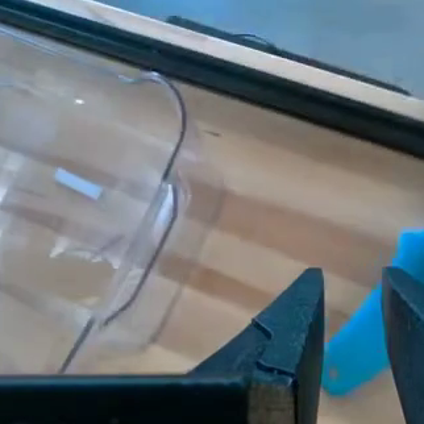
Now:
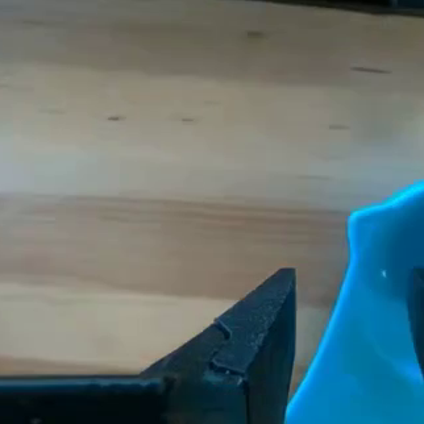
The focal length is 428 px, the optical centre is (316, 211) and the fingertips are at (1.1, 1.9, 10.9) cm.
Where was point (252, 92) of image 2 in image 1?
[371, 183]
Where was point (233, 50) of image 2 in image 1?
[368, 166]
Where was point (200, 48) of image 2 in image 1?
[354, 161]
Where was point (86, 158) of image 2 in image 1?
[290, 191]
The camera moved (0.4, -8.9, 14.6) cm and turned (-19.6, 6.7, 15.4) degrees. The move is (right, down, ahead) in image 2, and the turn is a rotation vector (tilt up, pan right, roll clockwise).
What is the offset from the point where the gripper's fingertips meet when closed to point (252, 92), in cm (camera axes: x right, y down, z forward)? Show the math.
Same point in image 1: (371, 183)
Lens distortion: small
Without the rotation = (371, 183) rotated by (19.6, -6.7, -15.4) degrees = (292, 20)
Parallax in y = 20 - 92 = -72 px
Pixels from centre = 20 - 211 = -191 px
Depth = (focal length * move down - pixels from centre * move ahead) / parallax = (428 * (-8.9) - (-191) * 14.6) / (-72) = (-3809.2 - (-2788.6)) / (-72) = -1020.6 / (-72) = 14.2 cm
Right of the camera = (x - centre x) * depth / focal length = (252 - 316) * 14.2 / 428 = -2.1 cm
Down from the camera = (y - centre y) * depth / focal length = (92 - 211) * 14.2 / 428 = -3.9 cm
Offset = (right, down, depth) - fingertips = (-2.1, -3.9, 14.2) - (1.1, 1.9, 10.9) = (-3.2, -5.8, 3.3) cm
Between the fingers? no
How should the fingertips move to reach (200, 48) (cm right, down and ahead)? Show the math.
Same point in image 1: (354, 161)
Lens distortion: small
Without the rotation = (354, 161) rotated by (19.6, -6.7, -15.4) degrees = (268, -1)
Parallax in x = 268 - 200 = 68 px
Pixels from centre = 268 - 316 = -48 px
Depth = (focal length * move right - pixels from centre * move ahead) / parallax = (428 * 0.4 - (-48) * 14.6) / 68 = (171.2 - (-700.8)) / 68 = 872 / 68 = 12.8 cm
Right of the camera = (x - centre x) * depth / focal length = (200 - 316) * 12.8 / 428 = -3.5 cm
Down from the camera = (y - centre y) * depth / focal length = (48 - 211) * 12.8 / 428 = -4.9 cm
Offset = (right, down, depth) - fingertips = (-3.5, -4.9, 12.8) - (1.1, 1.9, 10.9) = (-4.6, -6.8, 1.9) cm
Between the fingers? no
